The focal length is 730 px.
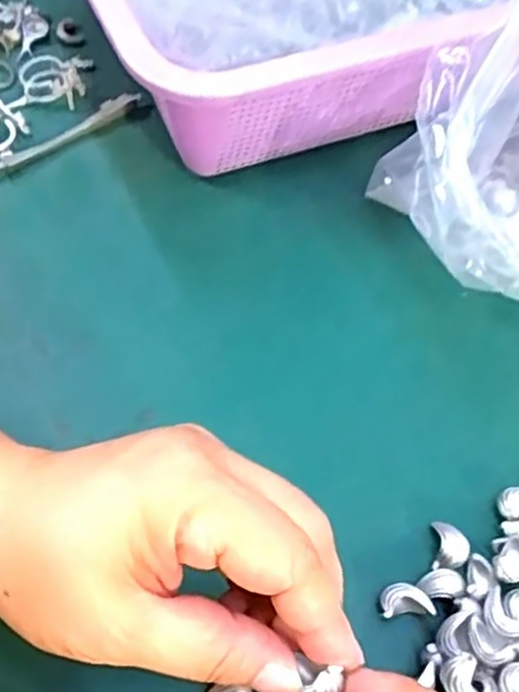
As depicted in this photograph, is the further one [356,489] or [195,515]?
[356,489]

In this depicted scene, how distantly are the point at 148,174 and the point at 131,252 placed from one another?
4.7cm

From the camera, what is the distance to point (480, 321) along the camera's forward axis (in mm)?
353

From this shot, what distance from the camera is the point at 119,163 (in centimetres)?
38.3

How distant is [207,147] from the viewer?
1.132 ft

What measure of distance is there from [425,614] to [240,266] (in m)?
0.181

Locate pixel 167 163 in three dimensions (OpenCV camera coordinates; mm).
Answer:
(-48, -89, 382)

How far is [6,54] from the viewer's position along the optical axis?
1.340ft

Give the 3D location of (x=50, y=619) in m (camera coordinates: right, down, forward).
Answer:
(-0.055, 0.073, 0.180)

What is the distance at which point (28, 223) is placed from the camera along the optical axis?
35.9 cm

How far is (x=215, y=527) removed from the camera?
0.584ft

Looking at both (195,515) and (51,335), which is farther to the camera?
(51,335)

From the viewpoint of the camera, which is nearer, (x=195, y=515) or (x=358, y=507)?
(x=195, y=515)

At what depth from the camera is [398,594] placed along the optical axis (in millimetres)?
269

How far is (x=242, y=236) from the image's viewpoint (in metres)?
0.369

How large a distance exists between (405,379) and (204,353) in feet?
0.301

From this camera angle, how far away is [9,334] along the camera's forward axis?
321mm

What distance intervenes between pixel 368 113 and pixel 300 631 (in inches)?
10.78

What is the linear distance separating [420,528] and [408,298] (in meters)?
0.113

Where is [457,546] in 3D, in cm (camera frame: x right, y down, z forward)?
(7.8, 8.1, 28.6)

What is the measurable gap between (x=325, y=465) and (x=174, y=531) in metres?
0.145
